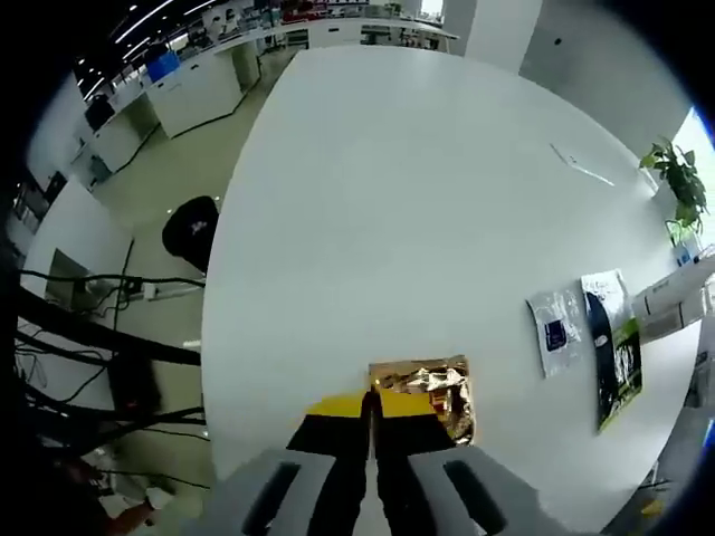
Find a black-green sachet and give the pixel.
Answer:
[615, 346]

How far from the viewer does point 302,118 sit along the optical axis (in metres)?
0.209

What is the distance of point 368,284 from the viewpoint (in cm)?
13.9

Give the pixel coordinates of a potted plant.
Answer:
(676,184)

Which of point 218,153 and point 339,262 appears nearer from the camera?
point 339,262

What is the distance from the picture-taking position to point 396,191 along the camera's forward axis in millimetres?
169

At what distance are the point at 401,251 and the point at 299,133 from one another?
166 millimetres

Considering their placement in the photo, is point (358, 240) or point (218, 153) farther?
point (218, 153)

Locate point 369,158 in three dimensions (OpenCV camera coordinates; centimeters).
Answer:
(0.1, -10.7, 18.3)

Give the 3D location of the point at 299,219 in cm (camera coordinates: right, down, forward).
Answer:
(-4.7, -4.3, 15.5)

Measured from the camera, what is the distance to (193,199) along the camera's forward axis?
28.95 inches

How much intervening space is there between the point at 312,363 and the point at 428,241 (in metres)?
0.106

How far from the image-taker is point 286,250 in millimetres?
145

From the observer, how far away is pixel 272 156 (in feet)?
0.597

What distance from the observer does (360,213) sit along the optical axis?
6.24 inches

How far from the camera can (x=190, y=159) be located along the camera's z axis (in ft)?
3.990

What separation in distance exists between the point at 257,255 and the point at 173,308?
45.47 inches

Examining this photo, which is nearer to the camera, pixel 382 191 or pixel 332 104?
pixel 382 191

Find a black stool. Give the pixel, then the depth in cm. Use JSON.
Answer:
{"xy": [193, 231], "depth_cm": 71.2}

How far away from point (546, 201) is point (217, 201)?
1.375 meters

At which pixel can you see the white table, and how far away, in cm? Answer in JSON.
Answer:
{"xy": [391, 202], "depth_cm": 16.4}

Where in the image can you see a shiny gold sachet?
[434,392]

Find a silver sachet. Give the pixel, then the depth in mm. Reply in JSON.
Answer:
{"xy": [555, 332], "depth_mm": 132}
